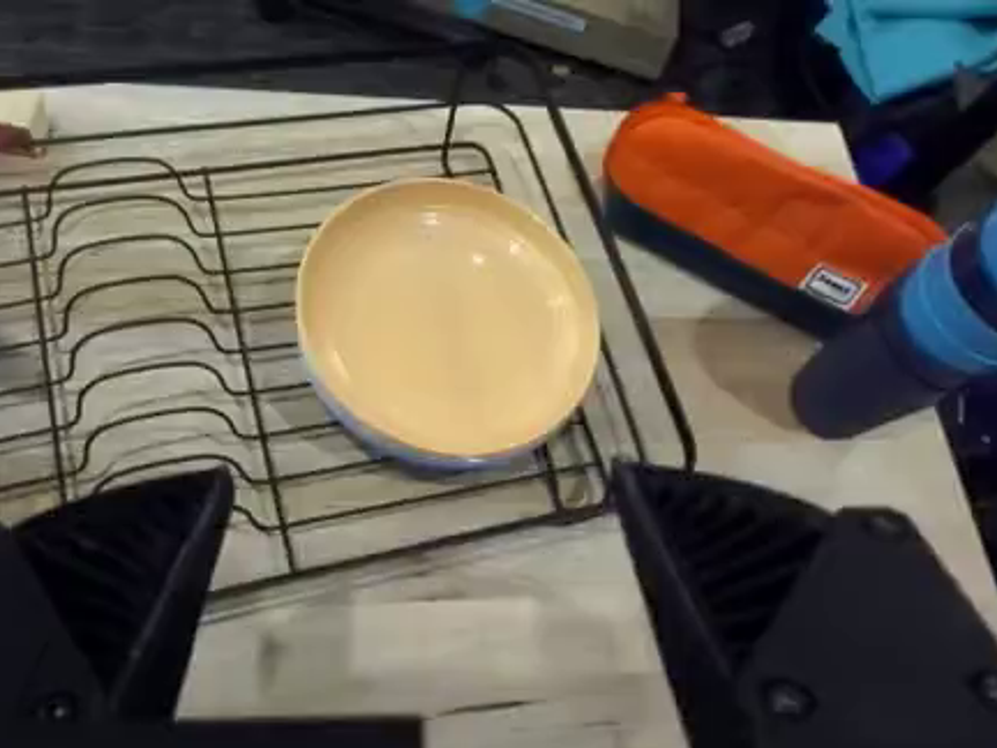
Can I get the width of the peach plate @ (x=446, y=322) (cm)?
17.6cm wide.
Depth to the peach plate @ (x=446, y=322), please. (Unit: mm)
Roughly 496mm from the viewpoint.
